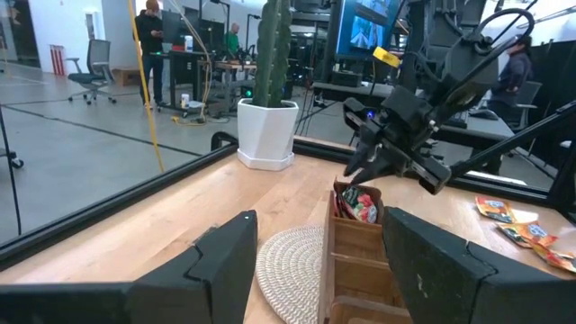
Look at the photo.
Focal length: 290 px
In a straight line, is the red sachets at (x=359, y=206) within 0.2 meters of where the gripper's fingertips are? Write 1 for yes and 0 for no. 0
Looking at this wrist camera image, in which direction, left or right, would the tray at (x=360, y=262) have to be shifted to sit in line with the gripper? left
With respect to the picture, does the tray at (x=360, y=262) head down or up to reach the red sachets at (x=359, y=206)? up
